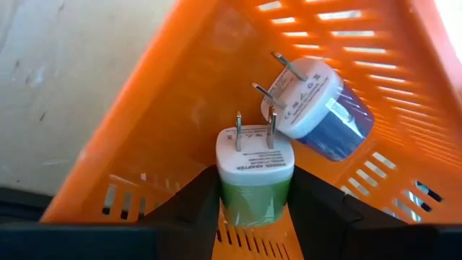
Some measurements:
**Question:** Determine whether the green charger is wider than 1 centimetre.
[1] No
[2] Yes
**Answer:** [2] Yes

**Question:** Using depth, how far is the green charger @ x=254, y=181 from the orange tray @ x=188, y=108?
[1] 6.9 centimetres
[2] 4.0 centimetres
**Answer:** [2] 4.0 centimetres

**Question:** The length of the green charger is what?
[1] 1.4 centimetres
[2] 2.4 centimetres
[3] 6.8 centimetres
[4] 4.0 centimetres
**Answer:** [4] 4.0 centimetres

